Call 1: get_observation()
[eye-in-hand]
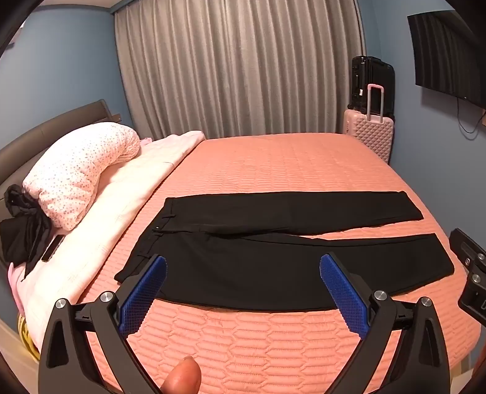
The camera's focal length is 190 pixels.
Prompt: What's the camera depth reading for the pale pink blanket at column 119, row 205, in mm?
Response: 633 millimetres

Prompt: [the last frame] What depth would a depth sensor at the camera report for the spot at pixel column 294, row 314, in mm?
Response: 309 millimetres

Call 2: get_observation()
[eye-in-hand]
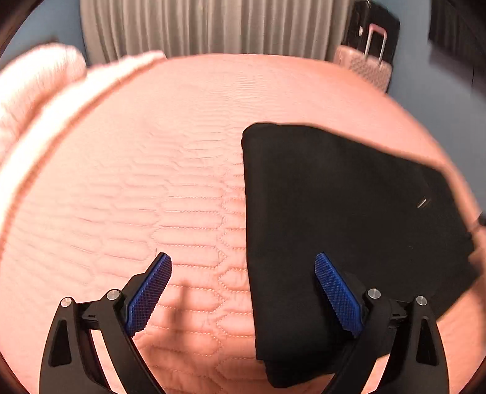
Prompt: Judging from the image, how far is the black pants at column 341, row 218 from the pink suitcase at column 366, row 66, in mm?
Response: 1439 millimetres

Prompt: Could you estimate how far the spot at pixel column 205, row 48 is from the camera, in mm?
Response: 1105 millimetres

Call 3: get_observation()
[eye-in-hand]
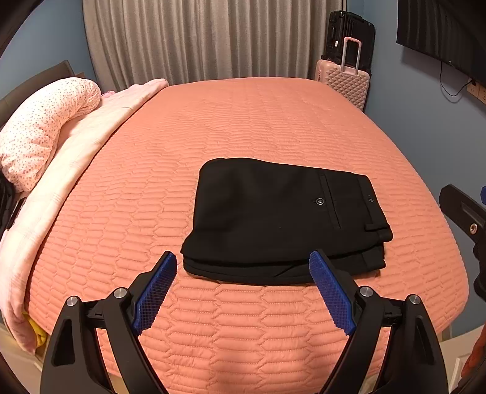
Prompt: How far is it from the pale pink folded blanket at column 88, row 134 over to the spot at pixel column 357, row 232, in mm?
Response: 923 millimetres

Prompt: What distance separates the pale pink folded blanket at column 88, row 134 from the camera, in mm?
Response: 564 millimetres

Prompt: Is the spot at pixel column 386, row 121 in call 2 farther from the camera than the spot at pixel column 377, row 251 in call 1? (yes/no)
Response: No

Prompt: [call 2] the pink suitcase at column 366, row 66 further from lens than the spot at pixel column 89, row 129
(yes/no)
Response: Yes

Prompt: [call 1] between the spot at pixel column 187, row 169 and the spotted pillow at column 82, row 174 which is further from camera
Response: The spot at pixel column 187, row 169

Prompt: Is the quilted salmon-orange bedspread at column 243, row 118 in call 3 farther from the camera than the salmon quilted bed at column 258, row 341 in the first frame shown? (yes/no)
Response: Yes

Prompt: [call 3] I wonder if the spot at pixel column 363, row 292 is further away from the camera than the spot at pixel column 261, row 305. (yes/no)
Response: No

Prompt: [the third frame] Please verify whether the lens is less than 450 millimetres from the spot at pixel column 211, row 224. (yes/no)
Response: Yes

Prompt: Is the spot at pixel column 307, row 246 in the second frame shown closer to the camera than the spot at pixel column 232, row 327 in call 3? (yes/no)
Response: Yes

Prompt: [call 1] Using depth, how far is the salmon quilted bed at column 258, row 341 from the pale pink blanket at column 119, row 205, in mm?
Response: 662 millimetres

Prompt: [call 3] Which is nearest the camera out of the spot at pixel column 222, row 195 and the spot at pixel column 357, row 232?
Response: The spot at pixel column 357, row 232

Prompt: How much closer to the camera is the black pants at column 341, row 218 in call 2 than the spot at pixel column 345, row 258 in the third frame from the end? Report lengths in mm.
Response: 251 millimetres

